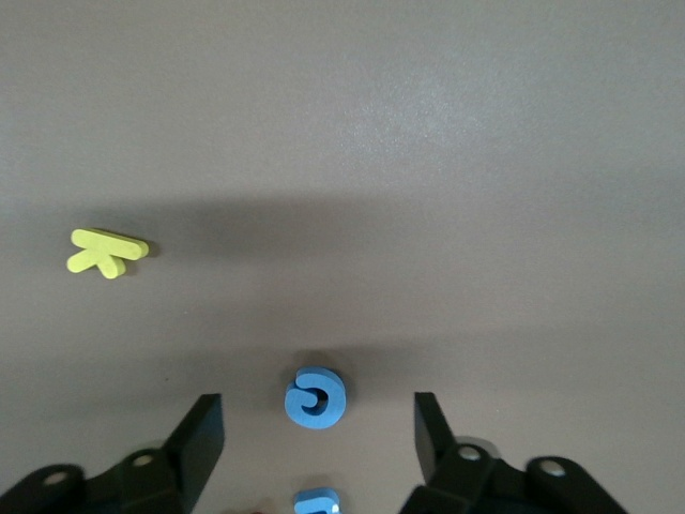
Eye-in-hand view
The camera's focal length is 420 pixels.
The curled blue letter located at x=317, y=398 lies at roughly 213 millimetres from the camera.
In this image, the depth of point x=503, y=293 is roughly 211 millimetres.
The photo places point x=522, y=317 at a depth of 213 millimetres.
The z-distance from the camera to point x=194, y=205 is 200 millimetres.
Looking through the camera, point x=634, y=178 is about 200 millimetres away.
Seen from the camera, point x=399, y=58 lies at a depth of 188 millimetres.
The direct distance between the curled blue letter located at x=317, y=398 and point x=587, y=272 works out to 152 millimetres.
From the viewpoint of this photo, point x=587, y=272 is 209 millimetres away.
